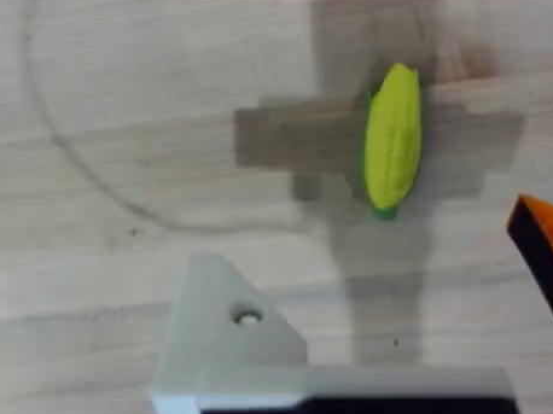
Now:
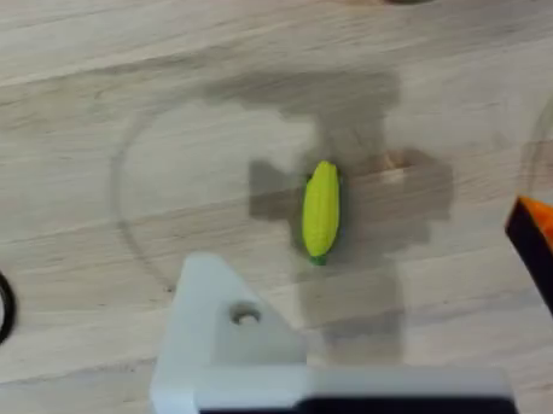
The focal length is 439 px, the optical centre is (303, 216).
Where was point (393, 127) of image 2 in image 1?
[478, 9]
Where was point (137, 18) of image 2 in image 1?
out of view
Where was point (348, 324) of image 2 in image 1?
[370, 283]
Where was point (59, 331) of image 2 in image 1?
out of view
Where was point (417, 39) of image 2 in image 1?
out of view
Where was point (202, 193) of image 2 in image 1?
[173, 100]
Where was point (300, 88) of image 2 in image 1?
out of view
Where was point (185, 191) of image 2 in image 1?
[147, 95]
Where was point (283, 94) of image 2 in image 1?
out of view
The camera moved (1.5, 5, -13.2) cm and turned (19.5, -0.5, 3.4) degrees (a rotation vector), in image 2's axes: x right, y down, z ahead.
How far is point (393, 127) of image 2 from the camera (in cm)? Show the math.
Match in image 1: (478, 9)
Lens distortion: small
Corrected for the turn = (478, 9) rotated by (-19.5, 0.5, -3.4) degrees = (458, 163)
Parallax in x = 458 - 393 = 65 px
Pixels from centre = 458 - 303 = 155 px
Depth = (focal length × move right - pixels from centre × move ahead) / parallax = (439 × 1.5 - 155 × (-13.2)) / 65 = (658.5 - (-2046)) / 65 = 2704.5 / 65 = 41.6 cm
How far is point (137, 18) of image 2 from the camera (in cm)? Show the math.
Match in image 1: out of view, so can't triangulate
Depth by eye ≈ 40.5 cm
